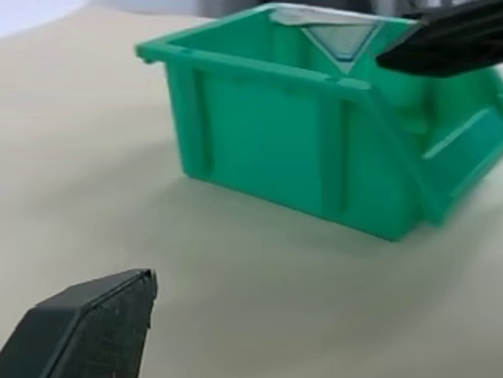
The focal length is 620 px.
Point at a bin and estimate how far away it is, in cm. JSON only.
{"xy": [292, 119], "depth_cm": 31.4}
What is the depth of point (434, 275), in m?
0.283
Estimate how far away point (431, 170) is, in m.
0.300
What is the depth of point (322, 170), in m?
0.316
